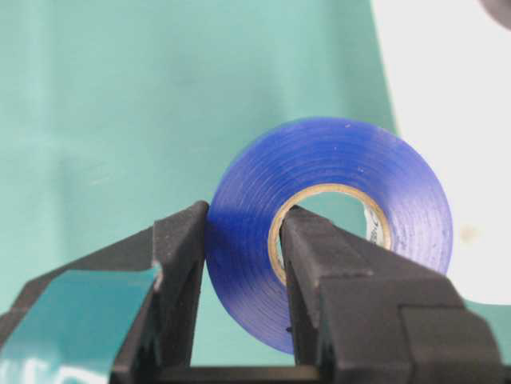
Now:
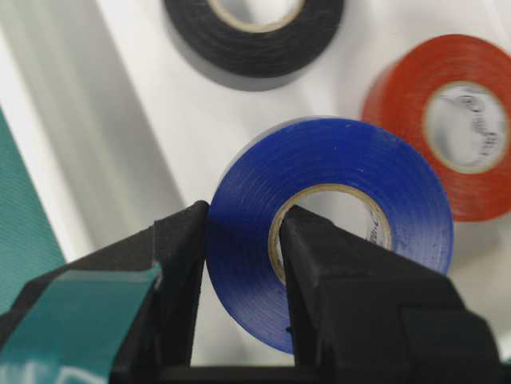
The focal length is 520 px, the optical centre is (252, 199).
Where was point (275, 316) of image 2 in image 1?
moved
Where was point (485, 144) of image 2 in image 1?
out of view
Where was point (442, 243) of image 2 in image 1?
moved
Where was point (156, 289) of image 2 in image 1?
on the gripper
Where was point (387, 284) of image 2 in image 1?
on the gripper
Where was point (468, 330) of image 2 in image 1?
on the gripper
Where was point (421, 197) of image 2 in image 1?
moved
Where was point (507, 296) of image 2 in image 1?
out of view
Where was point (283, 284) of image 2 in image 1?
moved
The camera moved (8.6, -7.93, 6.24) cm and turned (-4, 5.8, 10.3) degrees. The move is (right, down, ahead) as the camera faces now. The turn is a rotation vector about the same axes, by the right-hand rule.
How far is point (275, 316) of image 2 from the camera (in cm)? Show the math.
Same point in image 1: it moved, so can't triangulate
Depth ≈ 14.1 cm
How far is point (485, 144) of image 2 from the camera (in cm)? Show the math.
Same point in image 1: out of view, so can't triangulate
Depth ≈ 20.7 cm
